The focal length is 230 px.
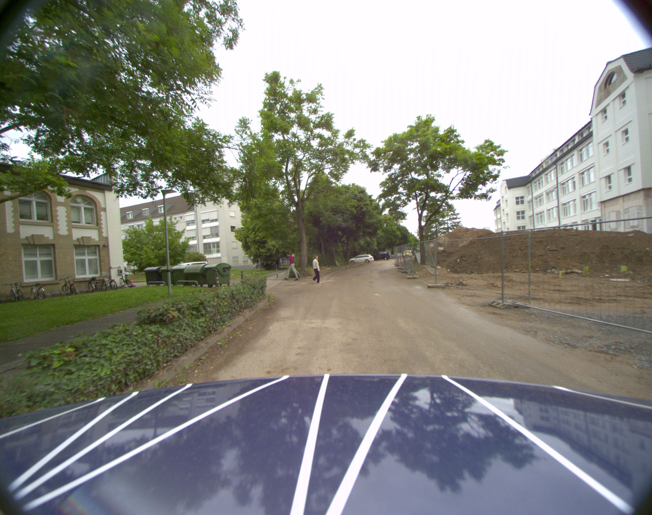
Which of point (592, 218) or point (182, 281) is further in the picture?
point (592, 218)

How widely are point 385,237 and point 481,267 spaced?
50.8 meters

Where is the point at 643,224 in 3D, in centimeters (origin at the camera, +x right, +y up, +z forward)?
(3050, 345, 2207)

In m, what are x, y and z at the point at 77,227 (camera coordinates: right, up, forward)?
(-16.86, 2.21, 15.48)

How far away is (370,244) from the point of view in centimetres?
4906

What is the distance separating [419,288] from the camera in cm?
1067

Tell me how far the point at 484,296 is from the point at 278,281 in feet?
40.8

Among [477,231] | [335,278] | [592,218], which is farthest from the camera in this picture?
[592,218]

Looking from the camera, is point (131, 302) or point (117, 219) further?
point (117, 219)

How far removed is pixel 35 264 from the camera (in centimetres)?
1424

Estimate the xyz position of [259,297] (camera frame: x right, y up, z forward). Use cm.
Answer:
(-232, -128, 787)

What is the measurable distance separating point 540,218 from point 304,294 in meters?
68.1

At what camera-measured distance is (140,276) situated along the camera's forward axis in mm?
29758

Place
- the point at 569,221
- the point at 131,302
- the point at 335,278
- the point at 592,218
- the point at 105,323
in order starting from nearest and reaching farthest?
the point at 105,323
the point at 131,302
the point at 335,278
the point at 592,218
the point at 569,221

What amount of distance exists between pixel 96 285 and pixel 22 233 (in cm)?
453

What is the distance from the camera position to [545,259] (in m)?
12.1

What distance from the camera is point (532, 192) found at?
5795cm

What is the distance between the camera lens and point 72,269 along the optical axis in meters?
15.2

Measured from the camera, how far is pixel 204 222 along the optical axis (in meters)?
47.8

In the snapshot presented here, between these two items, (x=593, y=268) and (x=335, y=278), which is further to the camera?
(x=335, y=278)

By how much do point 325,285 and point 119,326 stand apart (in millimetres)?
9318

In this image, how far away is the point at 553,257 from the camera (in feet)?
39.3

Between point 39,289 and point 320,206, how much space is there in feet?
59.5
